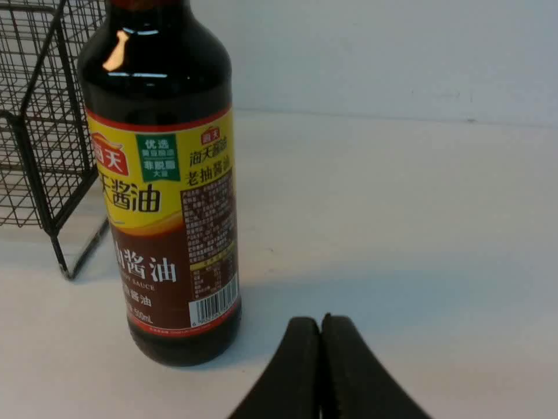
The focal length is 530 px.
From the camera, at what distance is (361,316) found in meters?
0.326

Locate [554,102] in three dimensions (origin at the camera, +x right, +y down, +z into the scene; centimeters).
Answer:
(28.7, -11.2, 54.3)

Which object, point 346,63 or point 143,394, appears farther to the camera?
point 346,63

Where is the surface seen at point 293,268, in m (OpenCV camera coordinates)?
(0.010, 0.041, 0.365)

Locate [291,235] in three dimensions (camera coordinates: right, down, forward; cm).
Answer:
(0.9, 2.0, 39.8)

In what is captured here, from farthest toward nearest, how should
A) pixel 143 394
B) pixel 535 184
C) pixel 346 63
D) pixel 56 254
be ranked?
pixel 346 63, pixel 535 184, pixel 56 254, pixel 143 394

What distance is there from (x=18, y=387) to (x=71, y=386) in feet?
0.092

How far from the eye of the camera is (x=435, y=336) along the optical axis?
1.023 feet

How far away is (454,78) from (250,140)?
8.62 inches

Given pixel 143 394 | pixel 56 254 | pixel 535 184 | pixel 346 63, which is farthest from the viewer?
pixel 346 63

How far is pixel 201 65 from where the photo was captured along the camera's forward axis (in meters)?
0.204

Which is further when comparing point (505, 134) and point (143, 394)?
point (505, 134)

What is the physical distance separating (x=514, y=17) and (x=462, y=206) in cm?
20.6

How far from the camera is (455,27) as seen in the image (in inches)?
20.02

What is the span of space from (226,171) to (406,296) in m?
0.165

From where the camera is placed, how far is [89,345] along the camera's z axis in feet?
1.022

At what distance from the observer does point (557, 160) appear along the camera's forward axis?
1.614 ft

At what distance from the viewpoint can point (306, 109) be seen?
57.8cm

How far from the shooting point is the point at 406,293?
343 mm

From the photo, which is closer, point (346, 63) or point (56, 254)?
point (56, 254)

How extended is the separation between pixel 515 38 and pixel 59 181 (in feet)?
1.444

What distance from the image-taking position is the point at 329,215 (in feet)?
1.379

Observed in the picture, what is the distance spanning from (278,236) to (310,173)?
9.8 centimetres
